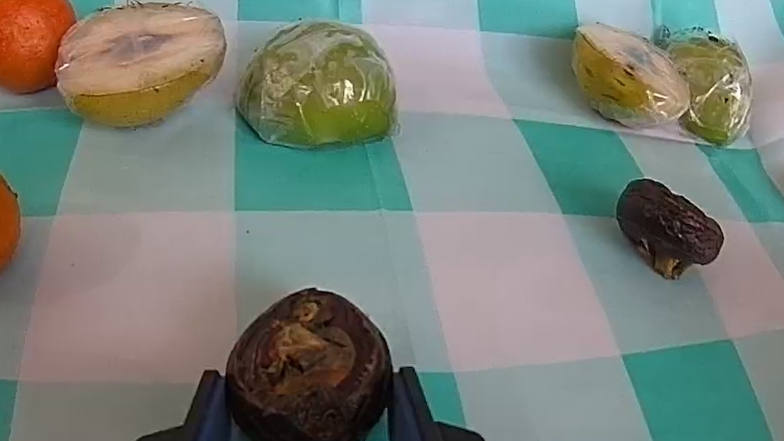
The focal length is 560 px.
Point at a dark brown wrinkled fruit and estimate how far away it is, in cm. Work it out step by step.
Position in the image: (310, 393)
Endpoints: (246, 330), (373, 425)
Apparent size = √((373 − 246)² + (425 − 330)²) = 159 px
Physical size ≈ 3.4 cm
Distance from the camera = focal length × physical size / apparent size = 560 × 3.4 / 159 = 12.0 cm
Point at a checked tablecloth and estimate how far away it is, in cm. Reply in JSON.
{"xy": [315, 215], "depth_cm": 17.5}
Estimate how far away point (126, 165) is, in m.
0.18
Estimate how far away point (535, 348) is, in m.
0.15
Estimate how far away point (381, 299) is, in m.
0.16
